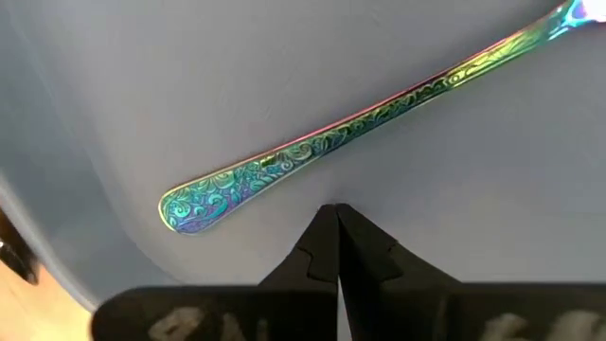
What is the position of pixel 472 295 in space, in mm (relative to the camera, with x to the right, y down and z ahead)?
(19, 14, 35)

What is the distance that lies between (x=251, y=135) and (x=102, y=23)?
5.6 cm

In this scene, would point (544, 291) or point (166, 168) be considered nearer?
point (544, 291)

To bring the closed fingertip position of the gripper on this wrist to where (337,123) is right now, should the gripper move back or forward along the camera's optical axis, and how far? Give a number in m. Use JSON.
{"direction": "back", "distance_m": 0.020}

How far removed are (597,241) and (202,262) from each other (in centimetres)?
13.4

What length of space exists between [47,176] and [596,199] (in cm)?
18.4

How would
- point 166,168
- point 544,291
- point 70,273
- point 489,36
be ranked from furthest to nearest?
point 70,273, point 166,168, point 489,36, point 544,291

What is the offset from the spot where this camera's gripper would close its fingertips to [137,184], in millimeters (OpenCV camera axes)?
(-72, -13, 5)

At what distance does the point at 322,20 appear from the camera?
80 mm

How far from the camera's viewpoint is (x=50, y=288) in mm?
147

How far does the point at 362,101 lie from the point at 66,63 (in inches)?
3.73

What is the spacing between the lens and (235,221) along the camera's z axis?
0.369 ft

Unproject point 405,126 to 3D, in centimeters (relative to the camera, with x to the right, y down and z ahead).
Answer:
(2.9, -1.3, 8.7)

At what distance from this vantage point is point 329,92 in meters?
0.086

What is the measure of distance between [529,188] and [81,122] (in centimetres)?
14.6

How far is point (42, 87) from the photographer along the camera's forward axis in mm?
104

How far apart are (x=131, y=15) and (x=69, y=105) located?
4.1 cm

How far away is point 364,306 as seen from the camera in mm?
67

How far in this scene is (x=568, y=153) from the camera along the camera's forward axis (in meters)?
0.082

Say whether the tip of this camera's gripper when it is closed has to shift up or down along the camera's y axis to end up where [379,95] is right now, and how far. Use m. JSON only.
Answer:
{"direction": "up", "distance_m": 0.039}

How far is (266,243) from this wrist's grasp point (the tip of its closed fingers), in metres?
0.026

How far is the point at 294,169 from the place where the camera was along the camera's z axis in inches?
3.86

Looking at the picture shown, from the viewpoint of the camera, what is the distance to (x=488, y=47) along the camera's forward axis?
76 mm

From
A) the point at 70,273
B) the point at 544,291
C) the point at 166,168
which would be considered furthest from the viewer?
the point at 70,273

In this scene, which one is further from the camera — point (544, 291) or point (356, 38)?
point (356, 38)

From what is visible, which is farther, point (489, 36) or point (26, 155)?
point (26, 155)

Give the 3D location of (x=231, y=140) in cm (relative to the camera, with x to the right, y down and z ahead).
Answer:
(-2.2, -1.0, 9.8)
